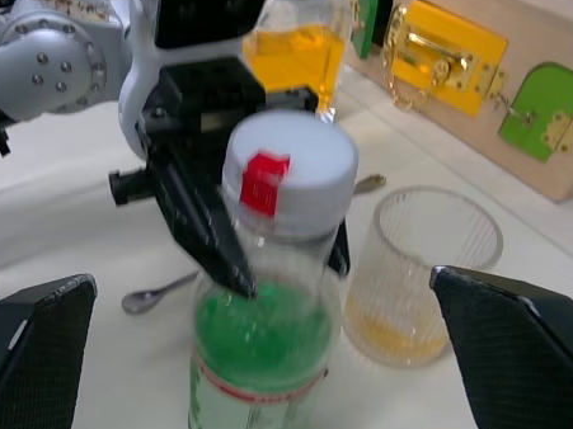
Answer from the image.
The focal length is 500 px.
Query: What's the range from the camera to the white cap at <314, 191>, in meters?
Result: roughly 0.134m
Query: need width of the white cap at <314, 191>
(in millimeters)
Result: roughly 37mm
